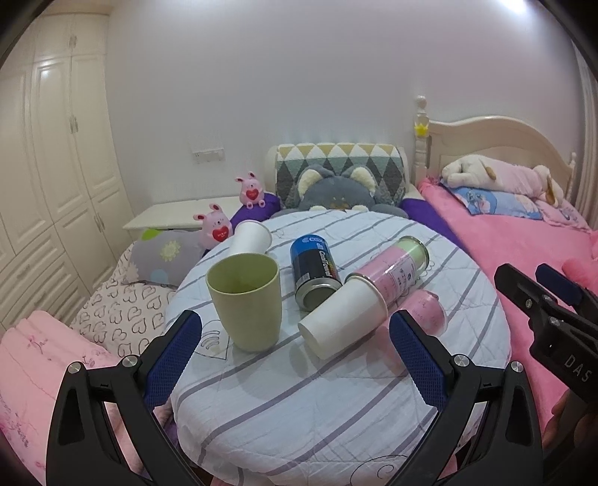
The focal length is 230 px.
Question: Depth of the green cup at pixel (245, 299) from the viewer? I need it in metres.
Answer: 0.206 m

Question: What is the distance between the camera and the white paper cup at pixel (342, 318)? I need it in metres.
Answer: 0.232 m

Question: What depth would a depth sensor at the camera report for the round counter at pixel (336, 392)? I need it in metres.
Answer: 0.207 m

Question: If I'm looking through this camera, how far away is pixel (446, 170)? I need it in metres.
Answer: 1.025 m

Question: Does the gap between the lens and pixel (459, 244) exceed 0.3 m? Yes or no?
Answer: yes

